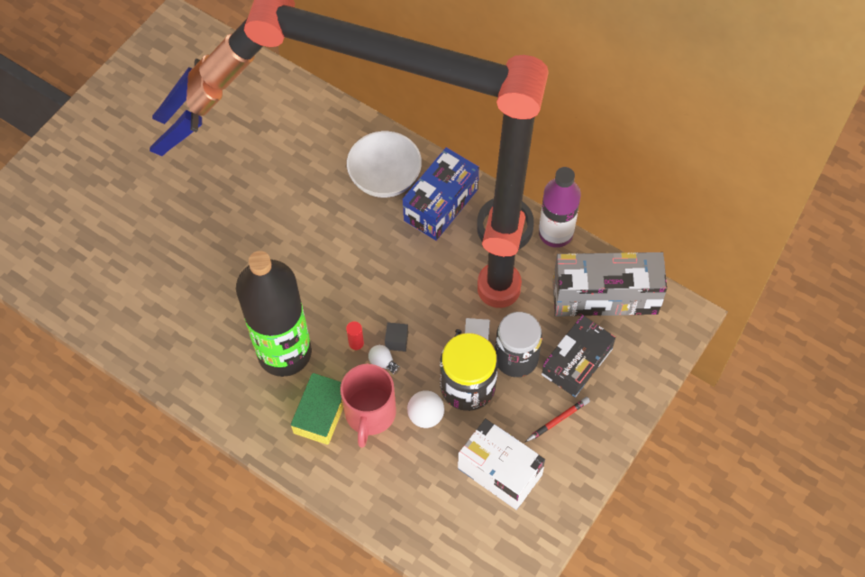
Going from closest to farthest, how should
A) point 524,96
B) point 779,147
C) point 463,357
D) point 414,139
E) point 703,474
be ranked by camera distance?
point 524,96 → point 463,357 → point 779,147 → point 414,139 → point 703,474

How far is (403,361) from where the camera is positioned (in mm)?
2054

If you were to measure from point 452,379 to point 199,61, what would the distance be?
0.591 meters

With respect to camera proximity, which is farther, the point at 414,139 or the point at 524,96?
the point at 414,139

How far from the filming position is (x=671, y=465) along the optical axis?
9.298 feet

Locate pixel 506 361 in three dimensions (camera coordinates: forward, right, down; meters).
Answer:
(1.988, 0.115, 0.112)

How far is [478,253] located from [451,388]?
0.943 feet

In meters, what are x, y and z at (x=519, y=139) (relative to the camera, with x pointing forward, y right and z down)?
(1.672, 0.113, -0.194)

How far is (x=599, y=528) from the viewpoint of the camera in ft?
9.094

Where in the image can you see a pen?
(559, 418)

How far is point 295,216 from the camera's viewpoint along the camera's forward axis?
2.174m

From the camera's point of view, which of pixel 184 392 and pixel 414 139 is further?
pixel 414 139

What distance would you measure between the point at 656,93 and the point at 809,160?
28.1cm

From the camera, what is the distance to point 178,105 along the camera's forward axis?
1.906 m

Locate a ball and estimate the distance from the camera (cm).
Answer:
(425, 408), 195.8 cm

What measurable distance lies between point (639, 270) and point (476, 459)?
0.398 meters

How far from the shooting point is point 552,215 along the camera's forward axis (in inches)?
80.95

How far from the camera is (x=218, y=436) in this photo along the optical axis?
6.558 feet

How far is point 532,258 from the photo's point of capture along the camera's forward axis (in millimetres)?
2135
